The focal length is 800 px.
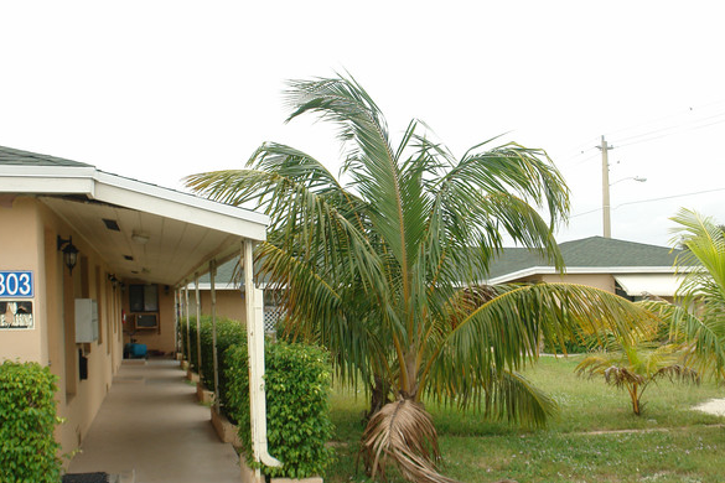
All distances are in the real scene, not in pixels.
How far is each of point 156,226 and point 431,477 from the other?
363 centimetres

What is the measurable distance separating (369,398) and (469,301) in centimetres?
193

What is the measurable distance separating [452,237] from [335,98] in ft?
6.46

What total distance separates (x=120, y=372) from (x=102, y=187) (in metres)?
17.0

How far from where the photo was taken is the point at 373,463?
7.75 metres

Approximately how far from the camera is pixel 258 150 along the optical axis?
9079 millimetres

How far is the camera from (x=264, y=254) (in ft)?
27.9

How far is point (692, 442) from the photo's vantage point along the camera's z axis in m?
9.75

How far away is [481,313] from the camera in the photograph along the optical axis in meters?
8.52

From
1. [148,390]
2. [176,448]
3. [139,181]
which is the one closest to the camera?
[139,181]

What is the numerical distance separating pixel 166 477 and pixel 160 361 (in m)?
19.9

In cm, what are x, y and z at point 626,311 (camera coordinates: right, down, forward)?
(297, 79, 894)

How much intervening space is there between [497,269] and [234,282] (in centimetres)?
1354

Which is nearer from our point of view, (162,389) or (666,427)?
(666,427)

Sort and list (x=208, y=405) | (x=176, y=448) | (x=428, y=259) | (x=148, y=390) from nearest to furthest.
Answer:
1. (x=428, y=259)
2. (x=176, y=448)
3. (x=208, y=405)
4. (x=148, y=390)

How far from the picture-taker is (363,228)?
8.75 m

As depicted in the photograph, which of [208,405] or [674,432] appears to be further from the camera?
[208,405]

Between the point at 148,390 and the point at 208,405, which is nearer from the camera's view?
the point at 208,405

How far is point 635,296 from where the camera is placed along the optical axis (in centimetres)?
2667

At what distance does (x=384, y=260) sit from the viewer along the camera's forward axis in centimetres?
856

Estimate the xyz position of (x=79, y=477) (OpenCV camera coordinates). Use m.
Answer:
(-2.69, 2.25, 7.85)

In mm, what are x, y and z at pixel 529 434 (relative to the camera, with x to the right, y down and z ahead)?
(2240, 2571, 10740)

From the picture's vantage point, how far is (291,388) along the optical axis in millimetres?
7078
